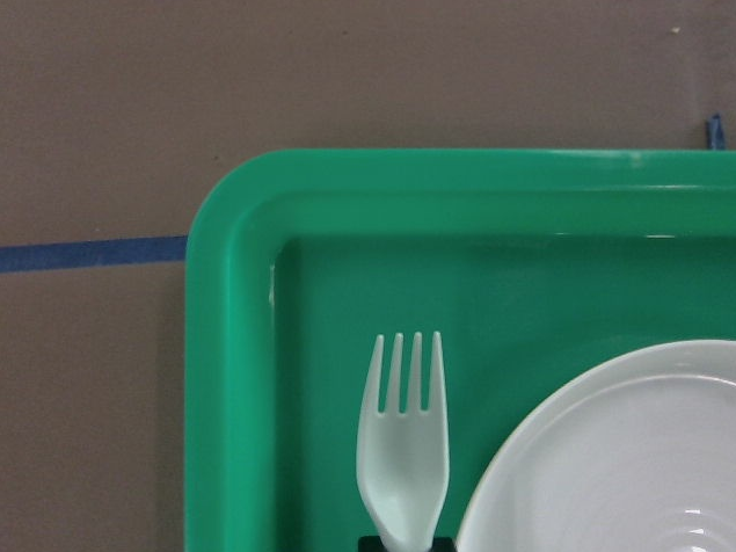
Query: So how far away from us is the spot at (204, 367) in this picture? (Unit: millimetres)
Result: 170
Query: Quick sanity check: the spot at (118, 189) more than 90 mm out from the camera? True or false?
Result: True.
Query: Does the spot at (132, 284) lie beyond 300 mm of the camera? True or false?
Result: False.
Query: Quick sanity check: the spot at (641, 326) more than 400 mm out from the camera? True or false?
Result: False.
